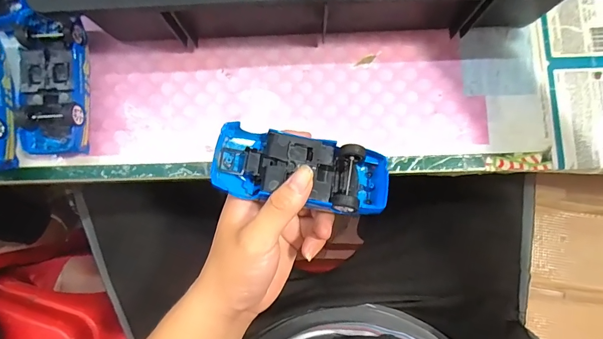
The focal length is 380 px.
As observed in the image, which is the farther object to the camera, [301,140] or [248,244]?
[301,140]

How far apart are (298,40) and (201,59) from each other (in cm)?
10.0

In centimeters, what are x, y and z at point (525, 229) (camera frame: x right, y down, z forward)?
(29.2, 7.8, 49.1)

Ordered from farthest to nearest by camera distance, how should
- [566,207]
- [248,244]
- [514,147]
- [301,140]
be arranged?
1. [566,207]
2. [514,147]
3. [301,140]
4. [248,244]

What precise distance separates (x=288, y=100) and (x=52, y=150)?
0.732 feet

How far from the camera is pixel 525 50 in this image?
375 millimetres

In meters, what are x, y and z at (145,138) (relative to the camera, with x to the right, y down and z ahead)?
(-0.151, -0.030, 0.366)

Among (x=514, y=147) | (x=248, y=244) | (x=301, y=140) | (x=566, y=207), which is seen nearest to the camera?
(x=248, y=244)

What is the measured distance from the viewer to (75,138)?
1.090 ft

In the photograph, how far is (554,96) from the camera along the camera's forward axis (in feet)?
1.205

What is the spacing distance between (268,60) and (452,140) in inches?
7.62

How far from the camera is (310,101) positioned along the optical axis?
14.44 inches

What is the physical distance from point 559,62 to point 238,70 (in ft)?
1.046

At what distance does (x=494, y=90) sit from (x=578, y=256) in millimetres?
451

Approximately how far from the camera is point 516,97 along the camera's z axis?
14.43 inches

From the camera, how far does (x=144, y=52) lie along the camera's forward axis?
383mm

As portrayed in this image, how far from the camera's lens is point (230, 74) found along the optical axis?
371 mm

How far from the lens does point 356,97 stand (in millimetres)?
368

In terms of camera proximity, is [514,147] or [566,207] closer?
[514,147]

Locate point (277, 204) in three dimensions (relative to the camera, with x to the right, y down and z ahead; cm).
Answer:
(-1.6, 2.4, 25.2)

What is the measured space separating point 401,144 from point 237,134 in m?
0.160

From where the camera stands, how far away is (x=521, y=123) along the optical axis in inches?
14.25
